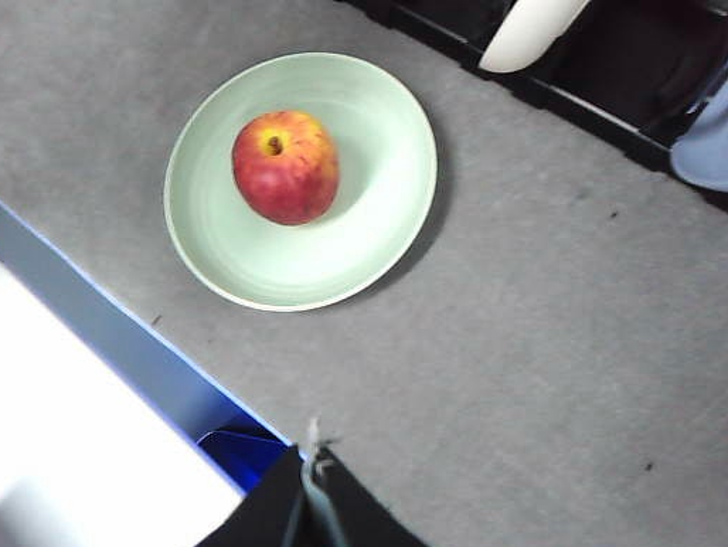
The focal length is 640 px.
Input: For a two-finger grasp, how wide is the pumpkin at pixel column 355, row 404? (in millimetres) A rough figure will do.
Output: can't see any pumpkin
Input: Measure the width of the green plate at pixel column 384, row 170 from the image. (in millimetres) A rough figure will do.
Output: 197
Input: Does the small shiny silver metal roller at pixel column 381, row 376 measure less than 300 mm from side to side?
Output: can't see any small shiny silver metal roller
